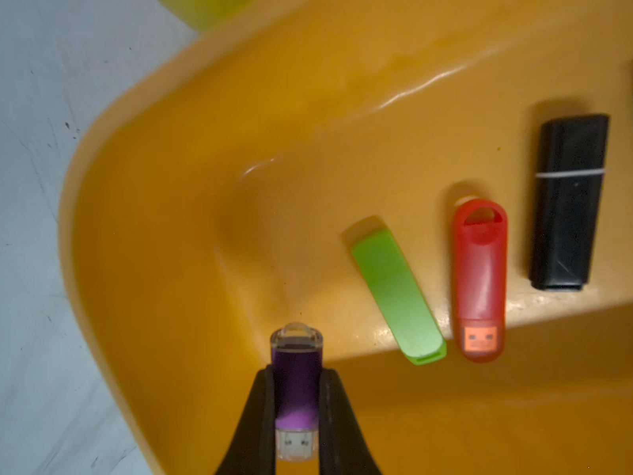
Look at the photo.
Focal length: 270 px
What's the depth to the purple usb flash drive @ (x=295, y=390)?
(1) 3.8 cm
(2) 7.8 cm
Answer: (2)
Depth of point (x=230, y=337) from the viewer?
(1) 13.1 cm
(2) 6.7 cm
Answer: (1)
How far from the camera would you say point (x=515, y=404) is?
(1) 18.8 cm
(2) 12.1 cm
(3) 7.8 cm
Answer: (2)
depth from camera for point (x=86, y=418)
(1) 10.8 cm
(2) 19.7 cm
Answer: (2)
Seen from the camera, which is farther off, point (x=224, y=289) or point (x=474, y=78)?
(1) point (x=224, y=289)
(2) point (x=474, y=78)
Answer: (1)
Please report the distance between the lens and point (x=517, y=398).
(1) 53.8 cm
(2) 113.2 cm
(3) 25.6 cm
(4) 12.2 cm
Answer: (4)
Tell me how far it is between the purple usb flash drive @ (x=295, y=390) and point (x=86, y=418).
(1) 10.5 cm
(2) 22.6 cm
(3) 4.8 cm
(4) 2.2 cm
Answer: (2)
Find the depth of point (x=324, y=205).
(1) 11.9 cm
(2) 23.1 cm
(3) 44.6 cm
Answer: (1)
